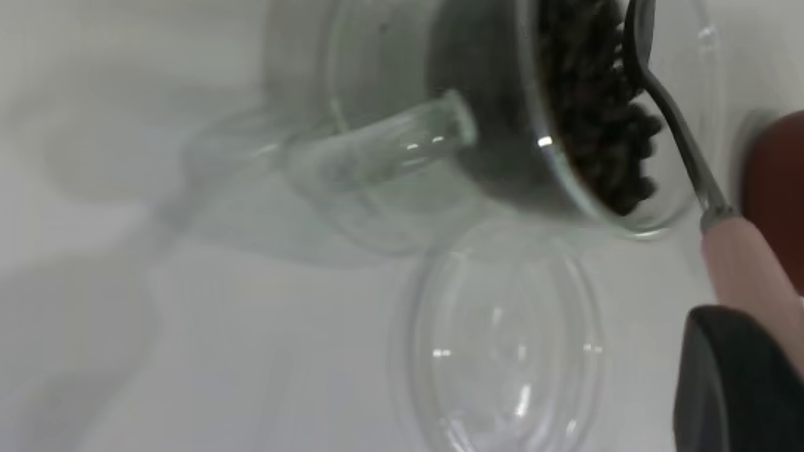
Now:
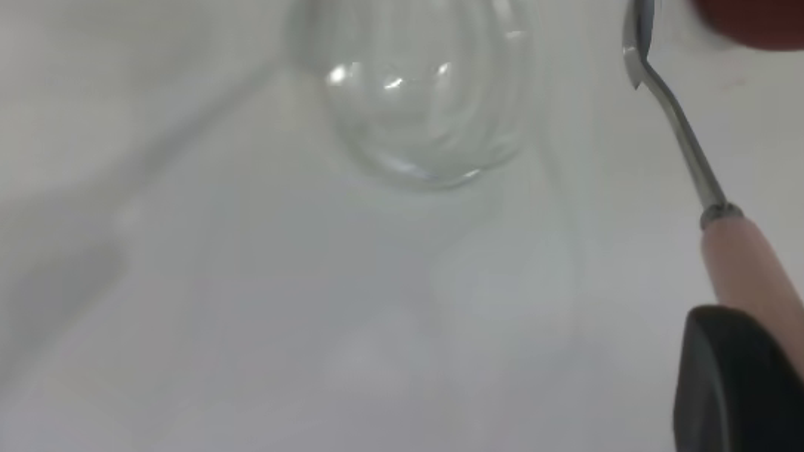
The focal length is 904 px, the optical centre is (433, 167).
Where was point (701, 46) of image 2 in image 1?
hidden
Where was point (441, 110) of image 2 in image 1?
[517, 405]
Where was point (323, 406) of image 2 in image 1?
out of view
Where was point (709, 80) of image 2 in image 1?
hidden
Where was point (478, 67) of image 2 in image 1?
[549, 356]
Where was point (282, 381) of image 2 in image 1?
out of view
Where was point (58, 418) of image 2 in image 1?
out of view
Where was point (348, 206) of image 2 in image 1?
out of view
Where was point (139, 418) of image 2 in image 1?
out of view
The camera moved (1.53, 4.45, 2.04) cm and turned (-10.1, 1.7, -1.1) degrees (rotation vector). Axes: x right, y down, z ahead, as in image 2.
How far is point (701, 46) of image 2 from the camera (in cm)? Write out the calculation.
Match in image 1: hidden, so can't triangulate
Depth ≈ 43.0 cm
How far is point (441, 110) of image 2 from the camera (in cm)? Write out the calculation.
Match in image 1: (517, 405)
Lens distortion: small
Corrected for the turn = (517, 405) rotated by (10.1, -1.7, 1.1) degrees = (485, 241)
Parallax in y = 241 - 110 = 131 px
Pixels from centre = 241 - 167 = 74 px
Depth = (focal length × move down - pixels from centre × move ahead) / parallax = (904 × 4.45 - 74 × 2.04) / 131 = (4022.8 - 150.96) / 131 = 3871.84 / 131 = 29.6 cm
